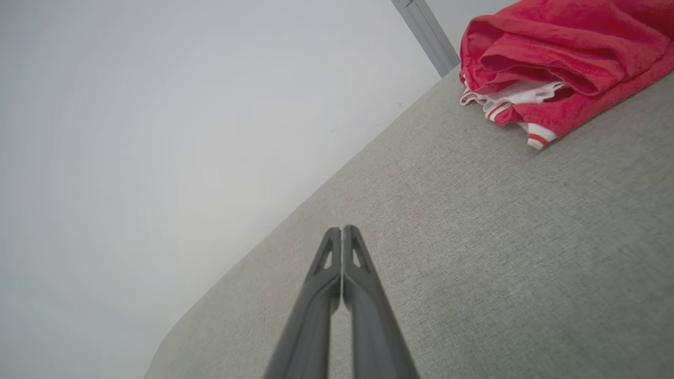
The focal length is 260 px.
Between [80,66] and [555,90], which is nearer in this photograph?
[555,90]

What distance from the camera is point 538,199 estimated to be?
0.573ft

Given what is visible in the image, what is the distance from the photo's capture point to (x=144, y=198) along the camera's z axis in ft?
2.067

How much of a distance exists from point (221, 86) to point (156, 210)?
36.2cm

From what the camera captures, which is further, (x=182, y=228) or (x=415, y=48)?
(x=182, y=228)

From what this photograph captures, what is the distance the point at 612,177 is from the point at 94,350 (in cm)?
125.4

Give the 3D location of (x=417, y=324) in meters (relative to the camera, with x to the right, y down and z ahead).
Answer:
(0.058, 0.097, 0.183)

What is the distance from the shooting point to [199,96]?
1.770ft

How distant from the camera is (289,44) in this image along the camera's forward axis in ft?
1.680

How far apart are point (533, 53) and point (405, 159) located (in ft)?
0.500

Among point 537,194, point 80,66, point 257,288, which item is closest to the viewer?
point 537,194

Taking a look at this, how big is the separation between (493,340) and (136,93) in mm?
676

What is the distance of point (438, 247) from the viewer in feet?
0.676

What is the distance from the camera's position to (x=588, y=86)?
0.176m

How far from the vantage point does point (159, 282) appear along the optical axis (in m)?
0.750

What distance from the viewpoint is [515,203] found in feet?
0.605

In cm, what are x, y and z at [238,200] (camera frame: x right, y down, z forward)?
(-24.9, 3.2, 65.5)

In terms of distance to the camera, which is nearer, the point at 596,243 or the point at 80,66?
the point at 596,243

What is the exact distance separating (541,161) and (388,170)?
158mm

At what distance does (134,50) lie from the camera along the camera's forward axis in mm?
470

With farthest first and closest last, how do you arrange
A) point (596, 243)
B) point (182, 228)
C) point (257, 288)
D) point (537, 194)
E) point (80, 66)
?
point (182, 228) → point (80, 66) → point (257, 288) → point (537, 194) → point (596, 243)

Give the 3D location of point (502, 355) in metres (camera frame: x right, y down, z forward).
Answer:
(0.093, 0.094, 0.142)

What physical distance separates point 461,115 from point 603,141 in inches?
5.49
